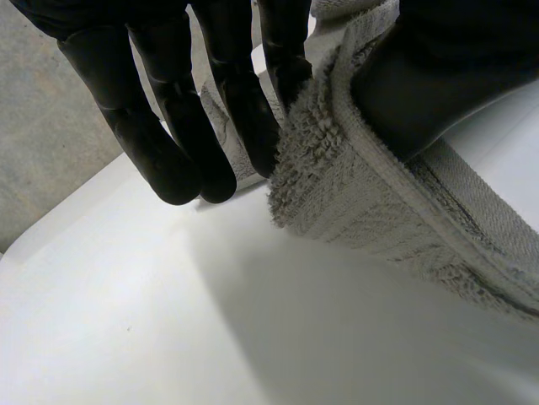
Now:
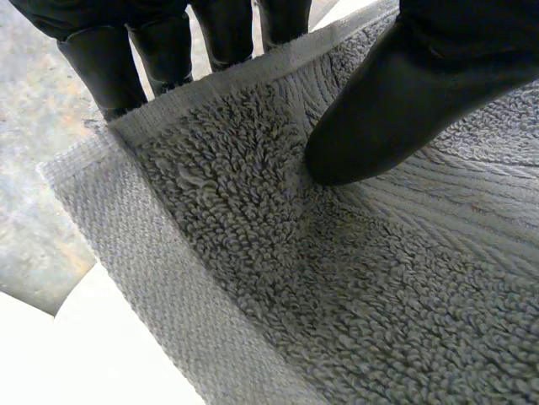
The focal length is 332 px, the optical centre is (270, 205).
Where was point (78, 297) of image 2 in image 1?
[27, 239]
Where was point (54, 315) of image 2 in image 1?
[3, 253]
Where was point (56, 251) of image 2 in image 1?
[11, 195]
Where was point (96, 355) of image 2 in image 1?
[33, 285]
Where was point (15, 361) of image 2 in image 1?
out of view
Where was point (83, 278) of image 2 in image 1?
[35, 223]
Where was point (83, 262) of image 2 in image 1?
[37, 209]
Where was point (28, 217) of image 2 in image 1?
out of view
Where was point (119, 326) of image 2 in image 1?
[56, 263]
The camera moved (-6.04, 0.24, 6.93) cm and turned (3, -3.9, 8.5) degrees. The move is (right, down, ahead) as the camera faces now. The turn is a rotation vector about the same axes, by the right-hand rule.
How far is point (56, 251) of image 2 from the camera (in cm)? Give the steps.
In image 1: (11, 195)
Lens distortion: small
Corrected for the turn = (11, 195) rotated by (-3, 3.9, -8.5) degrees = (47, 247)
Disparity in x = 47 - 56 = -9 px, too small to triangulate
Depth: about 50.9 cm
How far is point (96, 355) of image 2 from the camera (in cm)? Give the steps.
In image 1: (33, 285)
Lens distortion: small
Corrected for the turn = (33, 285) rotated by (-3, 3.9, -8.5) degrees = (77, 331)
Disparity in y = 331 - 355 = -24 px
Pixels from centre = 331 - 205 = 126 px
Depth = (focal length * move down - pixels from centre * move ahead) / disparity = (332 * 0.24 - 126 * 6.93) / (-24) = (79.68 - 873.18) / (-24) = -793.5 / (-24) = 33.1 cm
